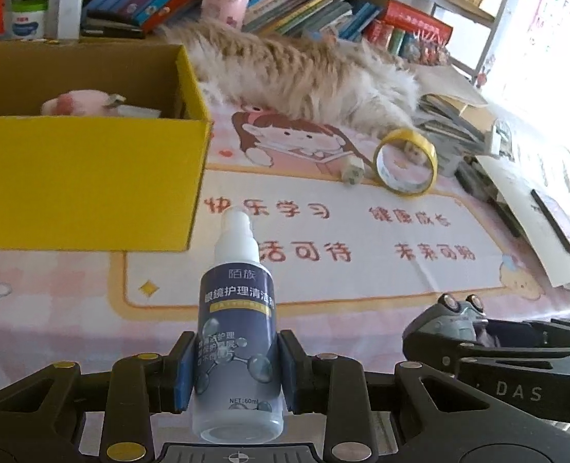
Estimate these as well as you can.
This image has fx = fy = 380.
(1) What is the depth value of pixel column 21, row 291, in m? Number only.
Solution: 0.225
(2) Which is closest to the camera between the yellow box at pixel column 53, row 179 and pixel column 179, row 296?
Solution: yellow box at pixel column 53, row 179
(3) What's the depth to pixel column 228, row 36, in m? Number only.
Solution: 0.544
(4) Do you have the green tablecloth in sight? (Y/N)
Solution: N
